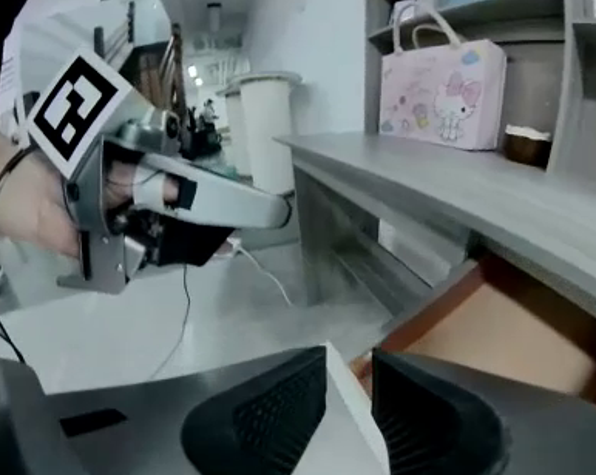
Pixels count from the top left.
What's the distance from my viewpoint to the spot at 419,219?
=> 24.8cm.
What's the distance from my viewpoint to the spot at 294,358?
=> 9.2cm.
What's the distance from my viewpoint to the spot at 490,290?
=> 20.3cm.
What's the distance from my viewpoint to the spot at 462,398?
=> 4.7cm.
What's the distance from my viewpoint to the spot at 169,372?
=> 82.4cm.
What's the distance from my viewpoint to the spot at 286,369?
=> 8.1cm.
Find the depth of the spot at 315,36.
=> 119.5cm.
